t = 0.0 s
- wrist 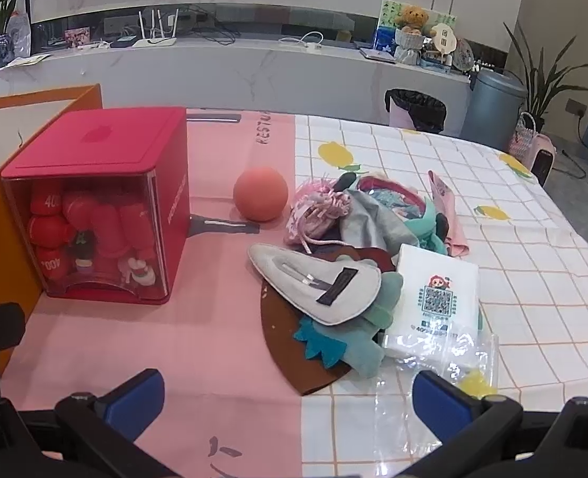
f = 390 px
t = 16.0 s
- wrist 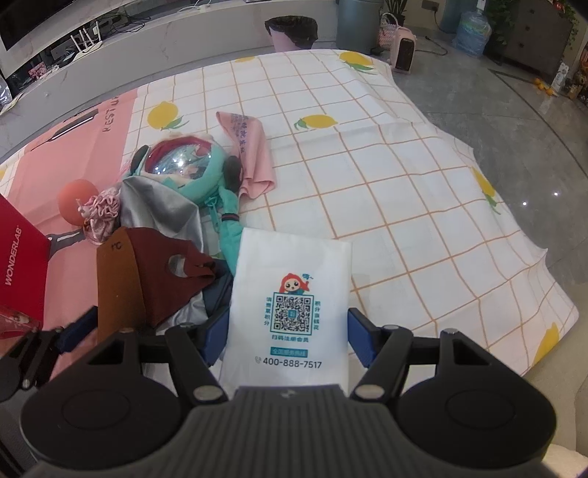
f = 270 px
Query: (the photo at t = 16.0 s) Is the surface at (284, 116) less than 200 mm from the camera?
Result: No.
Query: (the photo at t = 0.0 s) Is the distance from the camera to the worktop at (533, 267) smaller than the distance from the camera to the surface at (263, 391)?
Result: No.
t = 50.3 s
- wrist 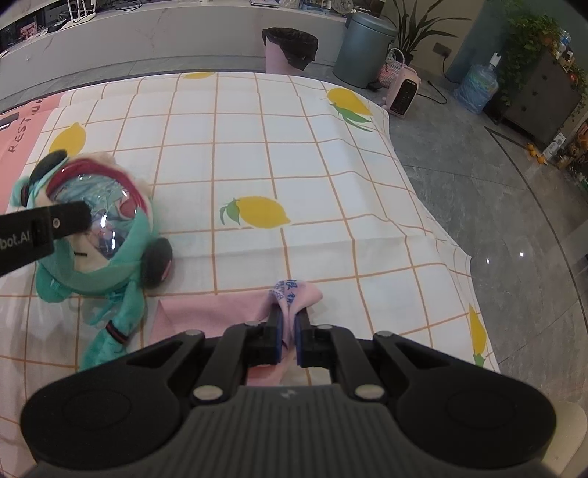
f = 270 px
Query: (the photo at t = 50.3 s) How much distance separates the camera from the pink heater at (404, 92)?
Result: Approx. 1039 mm.
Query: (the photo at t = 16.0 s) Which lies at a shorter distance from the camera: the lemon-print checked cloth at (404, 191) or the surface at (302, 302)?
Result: The surface at (302, 302).
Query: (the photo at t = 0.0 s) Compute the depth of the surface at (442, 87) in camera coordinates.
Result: Approx. 1650 mm.
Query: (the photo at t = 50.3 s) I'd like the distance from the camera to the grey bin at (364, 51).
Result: Approx. 1074 mm.
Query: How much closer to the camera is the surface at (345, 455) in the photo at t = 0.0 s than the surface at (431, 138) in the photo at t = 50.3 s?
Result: 958 mm.
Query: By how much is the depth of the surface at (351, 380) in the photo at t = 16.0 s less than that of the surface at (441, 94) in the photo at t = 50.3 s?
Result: 1428 mm.
